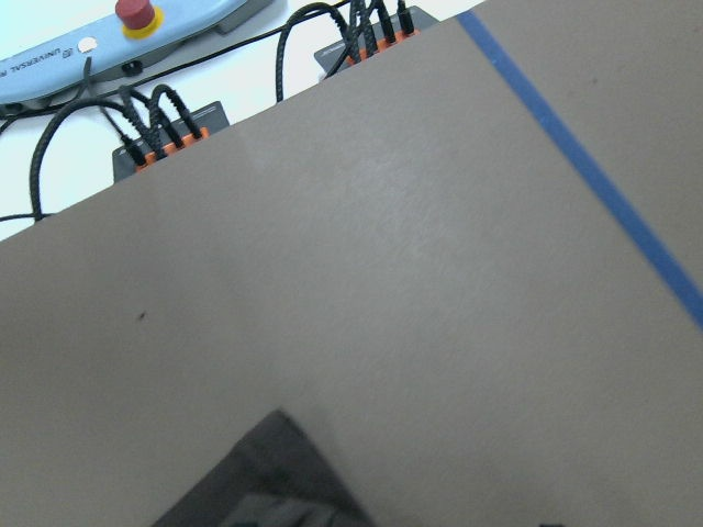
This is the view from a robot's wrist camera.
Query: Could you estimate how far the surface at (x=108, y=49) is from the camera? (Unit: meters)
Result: 0.412
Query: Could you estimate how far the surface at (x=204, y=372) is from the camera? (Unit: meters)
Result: 0.227
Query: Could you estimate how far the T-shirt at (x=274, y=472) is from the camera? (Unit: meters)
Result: 0.206
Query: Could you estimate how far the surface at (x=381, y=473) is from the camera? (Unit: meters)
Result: 0.200
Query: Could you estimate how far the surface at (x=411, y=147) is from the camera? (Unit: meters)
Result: 0.258
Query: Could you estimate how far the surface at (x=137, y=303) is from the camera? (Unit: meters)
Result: 0.245
